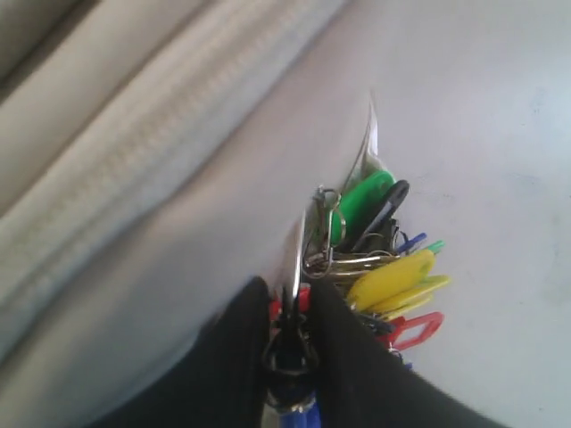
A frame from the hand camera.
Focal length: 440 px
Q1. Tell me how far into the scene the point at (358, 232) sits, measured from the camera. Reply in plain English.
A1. 0.211 meters or so.

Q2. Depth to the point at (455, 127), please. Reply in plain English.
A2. It's 0.270 meters away.

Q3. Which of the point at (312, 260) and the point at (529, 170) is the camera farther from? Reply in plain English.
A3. I think the point at (529, 170).

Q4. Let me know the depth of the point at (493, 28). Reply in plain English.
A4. I'd say 0.281 meters.

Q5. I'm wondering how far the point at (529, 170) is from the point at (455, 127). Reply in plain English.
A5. Around 0.062 meters, point to point.

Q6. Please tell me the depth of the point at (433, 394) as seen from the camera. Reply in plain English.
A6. Close to 0.066 meters.

